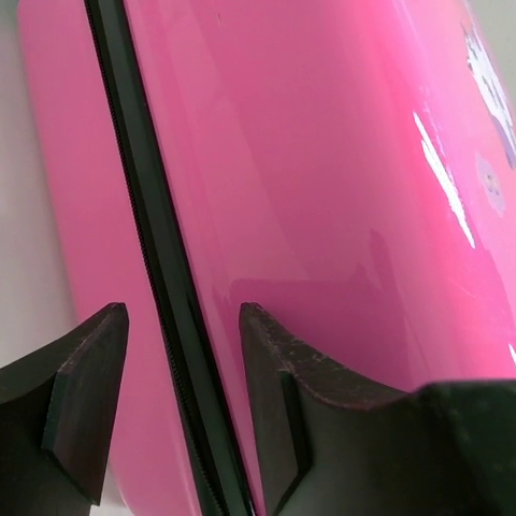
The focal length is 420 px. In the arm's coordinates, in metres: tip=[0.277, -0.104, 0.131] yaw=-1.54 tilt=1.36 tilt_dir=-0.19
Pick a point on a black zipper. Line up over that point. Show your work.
Black zipper: at (206, 421)
Spot straight below the gripper: (24, 353)
Offset right in the picture ≈ 0.021 m
Offset up in the picture ≈ -0.038 m
Picture right, in the arm's axes = (cos(yaw), sin(yaw)) = (cos(-1.54), sin(-1.54)) = (0.031, -1.000)
Picture up, in the arm's axes = (-sin(yaw), cos(yaw)) = (1.000, 0.031)
Move = offset right × picture right + offset up × picture up = 0.021 × (0.031, -1.000) + (-0.038) × (1.000, 0.031) = (-0.037, -0.022) m
New position = tip + move = (0.277, -0.104) + (-0.037, -0.022) = (0.240, -0.126) m
Length of the move = √((-0.037)² + (-0.022)²) = 0.043 m
Lined up to begin with (within 0.02 m)? 0.043 ≥ 0.02, so no
